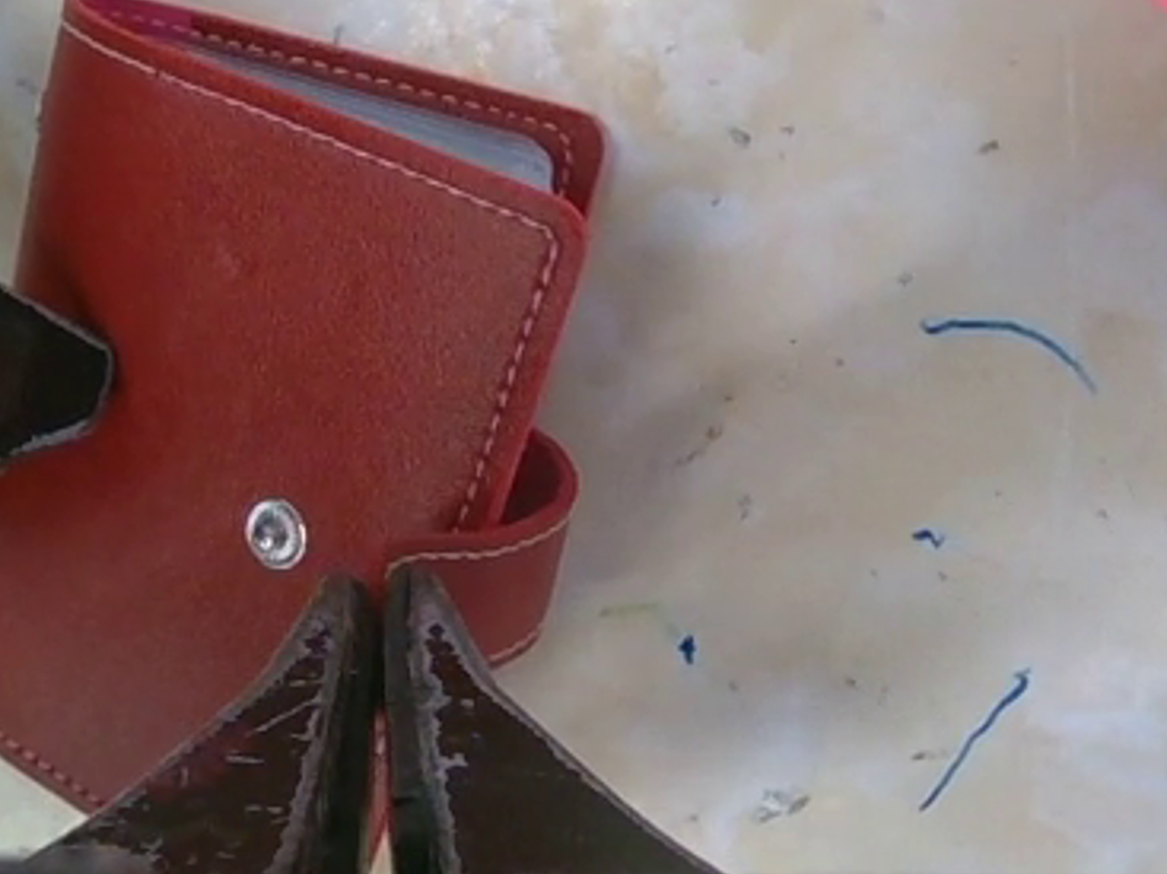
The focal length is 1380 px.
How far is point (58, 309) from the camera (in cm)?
17.6
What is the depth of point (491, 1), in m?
0.175
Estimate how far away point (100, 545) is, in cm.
18.3
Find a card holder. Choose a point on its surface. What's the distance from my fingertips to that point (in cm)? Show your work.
Where the fingertips would meet: at (384, 600), depth ≈ 14.9 cm
Card holder: at (303, 201), depth ≈ 15.7 cm
Ahead = object depth - fingertip depth = 15.7 - 14.9 = 0.8 cm
Right of the fingertips ≈ -0.9 cm
Down from the fingertips ≈ -4.4 cm
Total distance = √(ahead² + right² + down²) = √(0.8² + (-0.9)² + (-4.4)²) = 4.6 cm
